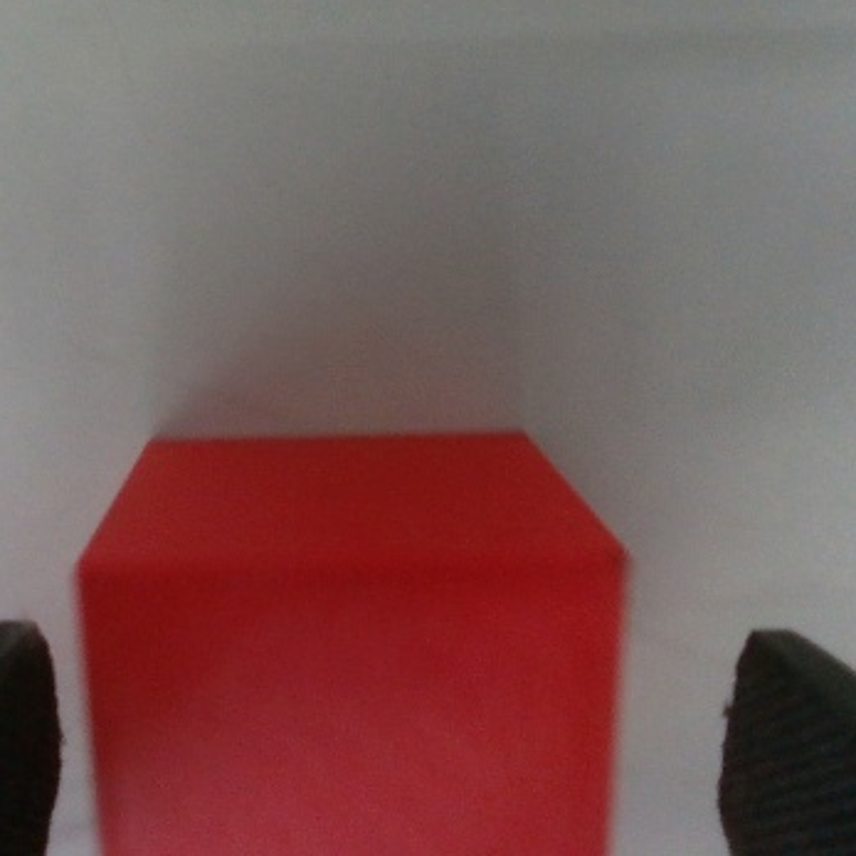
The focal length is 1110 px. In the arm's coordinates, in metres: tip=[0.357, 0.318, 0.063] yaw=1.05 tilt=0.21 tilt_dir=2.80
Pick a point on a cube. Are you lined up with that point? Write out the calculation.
Cube: at (388, 667)
Going straight down, the gripper lands at: (390, 707)
Offset right in the image ≈ 0.000 m
Offset up in the image ≈ 0.007 m
Image right, in the arm's axes = (cos(yaw), sin(yaw)) = (cos(1.05), sin(1.05)) = (0.498, 0.867)
Image up, in the arm's axes = (-sin(yaw), cos(yaw)) = (-0.867, 0.498)
Move = offset right × image right + offset up × image up = 0.000 × (0.498, 0.867) + 0.007 × (-0.867, 0.498) = (-0.006, 0.003) m
Goal = tip + move = (0.357, 0.318) + (-0.006, 0.003) = (0.351, 0.321) m
Distance to move = √((-0.006)² + 0.003²) = 0.007 m
Lined up (within 0.02 m)? 0.007 < 0.02, so yes
